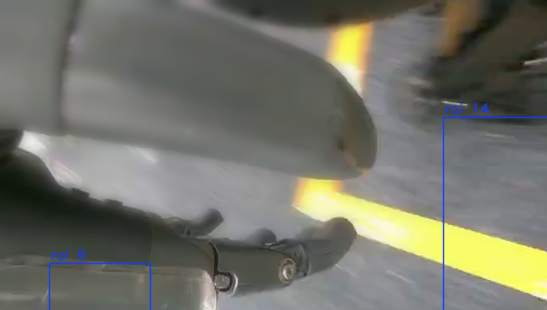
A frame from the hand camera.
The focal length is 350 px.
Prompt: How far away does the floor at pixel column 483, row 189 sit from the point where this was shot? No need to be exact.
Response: 562 mm

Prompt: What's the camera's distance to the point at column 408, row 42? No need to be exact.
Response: 653 mm

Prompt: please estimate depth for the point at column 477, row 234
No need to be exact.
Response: 561 mm

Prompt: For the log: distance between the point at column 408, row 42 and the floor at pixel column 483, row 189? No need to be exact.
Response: 289 mm

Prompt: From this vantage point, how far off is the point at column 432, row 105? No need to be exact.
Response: 616 mm

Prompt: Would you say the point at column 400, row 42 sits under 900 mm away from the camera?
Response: yes

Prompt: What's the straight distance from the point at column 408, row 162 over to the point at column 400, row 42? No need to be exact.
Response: 227 mm

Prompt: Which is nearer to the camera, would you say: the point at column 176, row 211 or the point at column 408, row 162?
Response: the point at column 408, row 162

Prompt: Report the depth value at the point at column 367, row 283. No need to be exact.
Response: 649 mm

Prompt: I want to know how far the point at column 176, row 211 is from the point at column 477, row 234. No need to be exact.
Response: 705 mm

